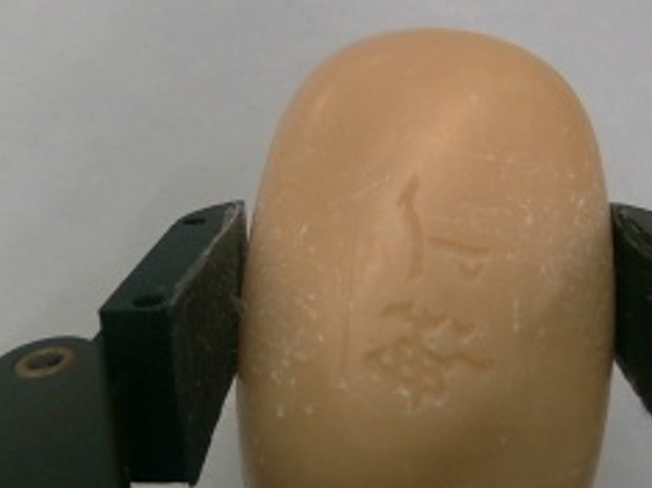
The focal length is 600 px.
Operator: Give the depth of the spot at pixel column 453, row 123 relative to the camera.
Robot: roughly 8.5 centimeters
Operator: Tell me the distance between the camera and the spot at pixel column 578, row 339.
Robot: roughly 8.3 centimeters
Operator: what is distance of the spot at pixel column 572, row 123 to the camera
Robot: roughly 9.3 centimeters
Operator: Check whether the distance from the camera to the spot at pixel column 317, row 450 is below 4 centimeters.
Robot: no
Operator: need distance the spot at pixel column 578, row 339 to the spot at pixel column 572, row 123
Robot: roughly 3.5 centimeters
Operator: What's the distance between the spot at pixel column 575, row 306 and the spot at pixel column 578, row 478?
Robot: roughly 2.4 centimeters
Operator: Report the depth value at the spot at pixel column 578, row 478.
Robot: roughly 8.1 centimeters
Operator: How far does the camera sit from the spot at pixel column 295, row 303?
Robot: roughly 8.4 centimeters
